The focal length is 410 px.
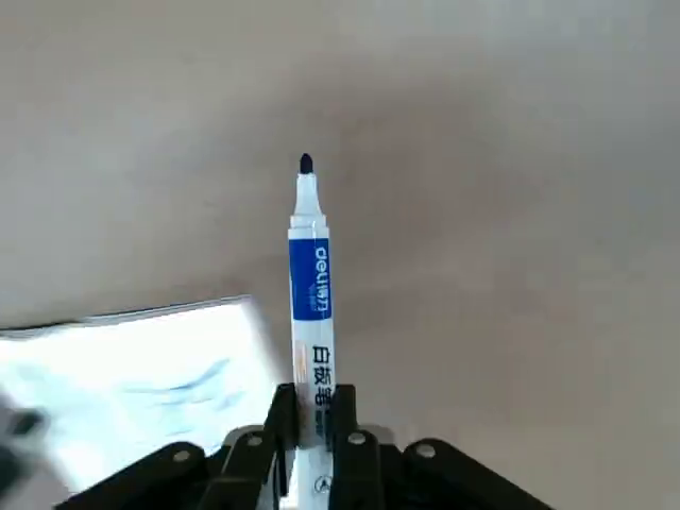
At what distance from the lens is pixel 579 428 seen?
273mm

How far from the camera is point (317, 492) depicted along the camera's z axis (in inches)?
5.70

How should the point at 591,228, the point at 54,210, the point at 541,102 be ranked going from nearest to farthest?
the point at 541,102
the point at 591,228
the point at 54,210

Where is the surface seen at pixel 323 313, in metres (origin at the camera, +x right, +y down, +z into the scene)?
(-0.006, 0.020, 0.141)

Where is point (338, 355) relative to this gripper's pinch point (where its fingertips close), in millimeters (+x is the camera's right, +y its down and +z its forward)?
(6, 14, 133)

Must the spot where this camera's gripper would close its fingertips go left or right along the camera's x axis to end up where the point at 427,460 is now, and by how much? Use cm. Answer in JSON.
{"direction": "right", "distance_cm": 2.9}

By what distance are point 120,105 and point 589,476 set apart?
394 mm

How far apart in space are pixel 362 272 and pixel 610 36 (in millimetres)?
166

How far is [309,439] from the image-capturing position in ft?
0.468

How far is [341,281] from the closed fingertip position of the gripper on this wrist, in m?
0.112

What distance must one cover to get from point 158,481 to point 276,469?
0.031 m

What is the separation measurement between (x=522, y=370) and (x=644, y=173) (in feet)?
0.439

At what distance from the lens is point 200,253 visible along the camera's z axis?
0.895 feet

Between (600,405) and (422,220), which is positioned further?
(600,405)

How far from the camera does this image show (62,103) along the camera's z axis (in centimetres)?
24.4

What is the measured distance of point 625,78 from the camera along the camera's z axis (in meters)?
0.181

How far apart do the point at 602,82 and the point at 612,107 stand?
1.3 cm

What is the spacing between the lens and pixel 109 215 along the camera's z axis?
27.4cm

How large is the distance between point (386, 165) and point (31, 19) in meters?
0.211

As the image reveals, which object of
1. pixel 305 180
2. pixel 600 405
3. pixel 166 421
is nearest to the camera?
pixel 305 180

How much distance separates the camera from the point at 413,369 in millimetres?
279

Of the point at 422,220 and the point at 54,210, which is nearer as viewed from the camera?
the point at 422,220

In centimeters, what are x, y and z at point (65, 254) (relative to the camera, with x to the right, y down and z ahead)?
(-20.2, -0.2, 29.9)

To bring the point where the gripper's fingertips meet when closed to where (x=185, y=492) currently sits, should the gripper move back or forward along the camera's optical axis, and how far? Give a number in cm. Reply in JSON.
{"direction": "back", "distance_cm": 5.8}

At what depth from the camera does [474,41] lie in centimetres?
18.7

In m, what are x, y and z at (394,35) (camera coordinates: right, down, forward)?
(0.025, -0.104, 0.192)
